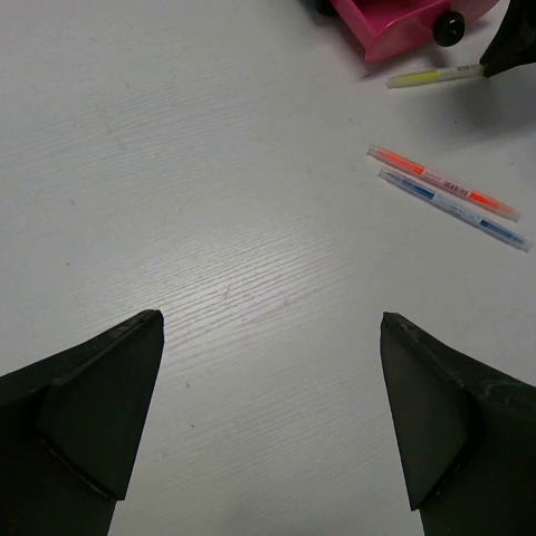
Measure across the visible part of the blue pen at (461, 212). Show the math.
Physical size ≈ 15.3 cm
Edges: (380, 170), (529, 247)
Size in the image = √((529 - 380)² + (247 - 170)²) = 168 px
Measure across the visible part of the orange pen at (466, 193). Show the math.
Physical size ≈ 15.1 cm
Edges: (370, 149), (518, 217)
Size in the image = √((518 - 370)² + (217 - 149)²) = 163 px
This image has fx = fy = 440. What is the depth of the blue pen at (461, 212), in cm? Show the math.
Depth = focal length · physical size / size in the image = 440 · 15.3 / 168 = 40.1 cm
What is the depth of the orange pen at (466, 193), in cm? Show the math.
Depth = focal length · physical size / size in the image = 440 · 15.1 / 163 = 40.8 cm
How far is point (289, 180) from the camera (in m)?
0.386
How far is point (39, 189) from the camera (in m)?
0.353
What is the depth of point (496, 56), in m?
0.418
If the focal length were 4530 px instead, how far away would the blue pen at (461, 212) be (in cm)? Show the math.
Depth = focal length · physical size / size in the image = 4530 · 15.3 / 168 = 412.6 cm
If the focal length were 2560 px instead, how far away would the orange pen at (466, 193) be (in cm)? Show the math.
Depth = focal length · physical size / size in the image = 2560 · 15.1 / 163 = 237.2 cm
